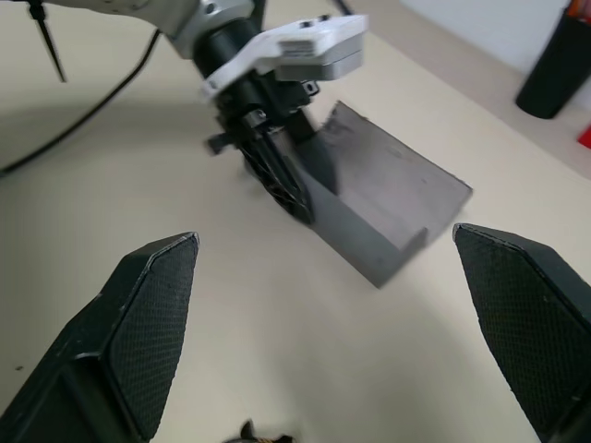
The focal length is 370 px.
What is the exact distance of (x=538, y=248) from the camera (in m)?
0.07

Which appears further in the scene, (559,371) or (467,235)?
(467,235)

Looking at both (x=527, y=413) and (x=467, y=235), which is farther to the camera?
(x=467, y=235)

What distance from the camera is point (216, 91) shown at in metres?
0.23

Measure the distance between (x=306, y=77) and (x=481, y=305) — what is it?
0.16m

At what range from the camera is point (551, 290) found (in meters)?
0.07

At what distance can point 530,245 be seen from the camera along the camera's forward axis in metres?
0.08

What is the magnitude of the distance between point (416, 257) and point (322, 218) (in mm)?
77

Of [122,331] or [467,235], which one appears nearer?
[122,331]

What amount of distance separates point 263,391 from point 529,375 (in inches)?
5.73

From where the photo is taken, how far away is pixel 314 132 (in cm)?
27.1

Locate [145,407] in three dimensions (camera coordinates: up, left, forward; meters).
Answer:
(-0.034, 0.027, 0.066)

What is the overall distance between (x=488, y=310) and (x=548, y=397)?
0.073 ft

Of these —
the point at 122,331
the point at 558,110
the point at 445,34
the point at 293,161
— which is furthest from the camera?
the point at 445,34

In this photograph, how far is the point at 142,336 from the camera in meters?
0.07

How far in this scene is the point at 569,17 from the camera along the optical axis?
41.5 centimetres

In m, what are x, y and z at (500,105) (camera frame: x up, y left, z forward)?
(0.161, -0.292, 0.504)

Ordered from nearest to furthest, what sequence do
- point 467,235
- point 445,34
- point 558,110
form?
point 467,235 < point 558,110 < point 445,34

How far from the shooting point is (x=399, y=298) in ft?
0.80

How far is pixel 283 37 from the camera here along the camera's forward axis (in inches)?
7.66

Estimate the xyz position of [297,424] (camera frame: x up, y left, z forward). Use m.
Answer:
(-0.102, -0.004, 0.181)

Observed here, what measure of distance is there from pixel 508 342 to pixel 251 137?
0.19 meters

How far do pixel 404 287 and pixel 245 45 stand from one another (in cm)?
19.1
